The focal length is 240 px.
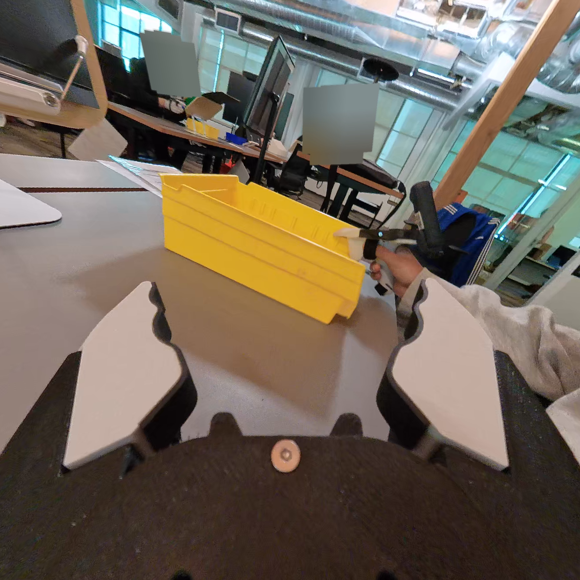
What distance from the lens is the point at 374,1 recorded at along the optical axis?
10.857ft

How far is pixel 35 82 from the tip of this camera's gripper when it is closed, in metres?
0.33

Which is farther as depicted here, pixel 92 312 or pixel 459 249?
pixel 459 249

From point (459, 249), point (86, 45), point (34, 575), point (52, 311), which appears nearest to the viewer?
point (34, 575)

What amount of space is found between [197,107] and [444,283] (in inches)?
107.24

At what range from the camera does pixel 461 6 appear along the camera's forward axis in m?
3.10

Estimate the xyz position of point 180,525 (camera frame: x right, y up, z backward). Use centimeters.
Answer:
(-1.9, -4.0, -4.1)

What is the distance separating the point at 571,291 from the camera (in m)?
2.08

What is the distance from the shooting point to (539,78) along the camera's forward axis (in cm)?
270.8

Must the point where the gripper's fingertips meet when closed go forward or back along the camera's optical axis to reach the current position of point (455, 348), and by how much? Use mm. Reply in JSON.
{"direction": "back", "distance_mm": 65}

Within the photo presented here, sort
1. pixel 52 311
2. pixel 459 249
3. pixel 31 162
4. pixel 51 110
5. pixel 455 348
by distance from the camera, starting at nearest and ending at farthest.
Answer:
pixel 455 348 → pixel 52 311 → pixel 51 110 → pixel 31 162 → pixel 459 249

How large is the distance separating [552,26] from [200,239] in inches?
124.04

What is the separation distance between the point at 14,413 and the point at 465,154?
301.2 centimetres

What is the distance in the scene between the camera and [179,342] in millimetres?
228

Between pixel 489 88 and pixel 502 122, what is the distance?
1.89 metres

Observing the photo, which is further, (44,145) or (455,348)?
(44,145)

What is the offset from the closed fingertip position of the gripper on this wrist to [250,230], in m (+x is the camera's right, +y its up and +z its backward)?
(-0.047, 0.064, -0.156)

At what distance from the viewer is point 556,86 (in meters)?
2.69

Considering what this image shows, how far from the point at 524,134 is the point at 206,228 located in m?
6.88

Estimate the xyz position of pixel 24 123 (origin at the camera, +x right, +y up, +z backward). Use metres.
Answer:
(-3.384, 2.124, -3.103)

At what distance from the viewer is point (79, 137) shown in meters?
2.07

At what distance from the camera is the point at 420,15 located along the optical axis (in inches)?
125.25

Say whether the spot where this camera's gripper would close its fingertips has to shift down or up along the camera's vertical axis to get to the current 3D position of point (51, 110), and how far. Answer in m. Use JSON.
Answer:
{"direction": "up", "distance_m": 0.175}

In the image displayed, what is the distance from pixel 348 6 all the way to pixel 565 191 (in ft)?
12.36

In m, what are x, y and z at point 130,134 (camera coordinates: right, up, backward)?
(-1.354, 1.316, -2.060)

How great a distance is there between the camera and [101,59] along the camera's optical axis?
2329 millimetres

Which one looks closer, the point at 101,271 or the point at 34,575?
the point at 34,575
